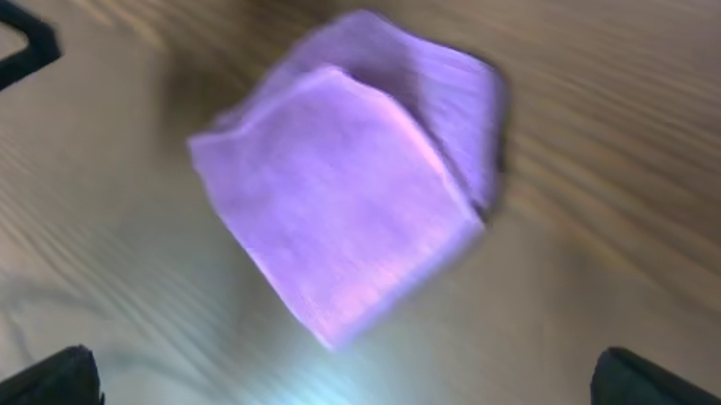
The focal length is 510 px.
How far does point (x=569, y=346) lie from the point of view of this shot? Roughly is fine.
Roughly 28 centimeters.
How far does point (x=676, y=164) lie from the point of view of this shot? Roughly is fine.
Roughly 29 centimeters.
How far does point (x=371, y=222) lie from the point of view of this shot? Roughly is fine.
Roughly 28 centimeters.
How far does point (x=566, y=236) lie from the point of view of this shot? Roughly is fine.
Roughly 29 centimeters.
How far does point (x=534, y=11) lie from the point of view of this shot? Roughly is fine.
Roughly 32 centimeters.
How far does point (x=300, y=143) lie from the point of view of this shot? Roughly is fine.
Roughly 29 centimeters.
